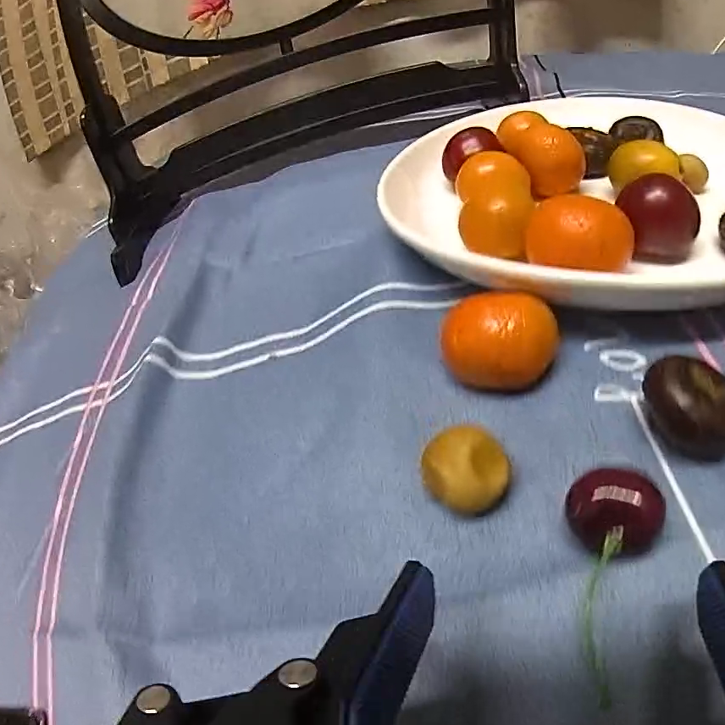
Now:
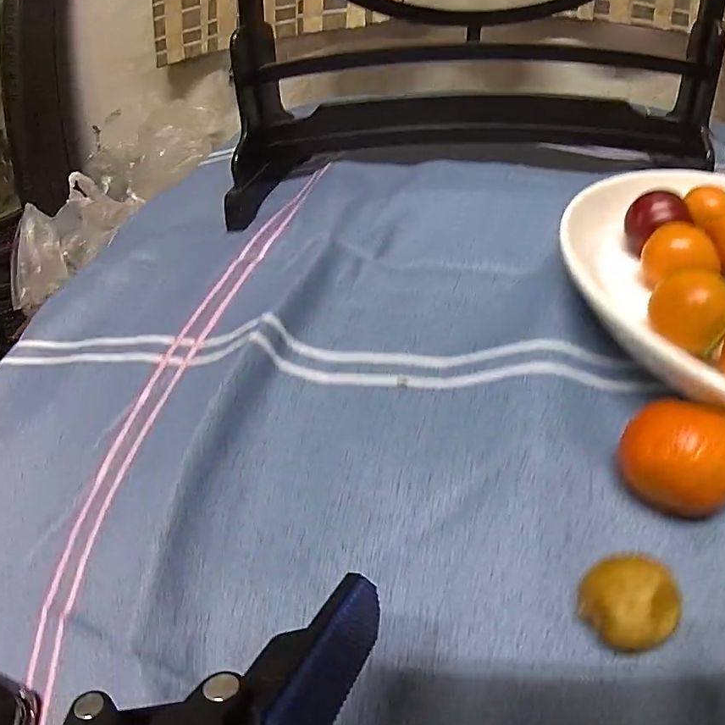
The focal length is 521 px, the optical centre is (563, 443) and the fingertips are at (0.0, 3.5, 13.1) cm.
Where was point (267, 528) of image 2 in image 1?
[185, 497]
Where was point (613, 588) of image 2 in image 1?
[438, 455]
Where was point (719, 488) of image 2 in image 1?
[531, 355]
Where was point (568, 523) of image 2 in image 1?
[413, 424]
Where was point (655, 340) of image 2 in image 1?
[468, 255]
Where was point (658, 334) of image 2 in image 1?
[472, 250]
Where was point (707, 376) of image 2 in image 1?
[517, 269]
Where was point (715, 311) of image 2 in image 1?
[513, 212]
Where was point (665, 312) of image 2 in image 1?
[471, 229]
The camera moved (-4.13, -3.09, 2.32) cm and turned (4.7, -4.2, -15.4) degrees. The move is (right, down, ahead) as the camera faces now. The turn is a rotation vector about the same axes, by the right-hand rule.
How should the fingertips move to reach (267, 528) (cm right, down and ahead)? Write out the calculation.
Same point in image 1: (185, 497)
Lens distortion: too large to triangulate
Depth ≈ 15.0 cm
Right of the camera ≈ -9.8 cm
Down from the camera ≈ 2.8 cm
From the fingertips = (right, down, depth) - fingertips = (-9.8, 2.8, 15.0) - (0.0, 3.5, 13.1) = (-9.8, -0.7, 1.9) cm
Would the fingertips close on that exact spot? no
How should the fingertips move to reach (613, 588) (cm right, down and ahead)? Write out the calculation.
Same point in image 1: (438, 455)
Lens distortion: small
Without the rotation = (438, 455) rotated by (-4.7, 4.2, 15.4) degrees = (473, 469)
Parallax in x = 473 - 613 = -140 px
Pixels from centre = 473 - 563 = -90 px
Depth = (focal length · move right - pixels from centre · move ahead) / parallax = (521 · (-4.13) - (-90) · 2.32) / (-140) = (-2151.73 - (-208.8)) / (-140) = -1942.93 / (-140) = 13.9 cm
Right of the camera = (x - centre x) · depth / focal length = (613 - 563) · 13.9 / 521 = 1.3 cm
Down from the camera = (y - centre y) · depth / focal length = (588 - 443) · 13.9 / 521 = 3.9 cm
From the fingertips = (right, down, depth) - fingertips = (1.3, 3.9, 13.9) - (0.0, 3.5, 13.1) = (1.3, 0.4, 0.8) cm
Would the fingertips close on that exact spot? maybe
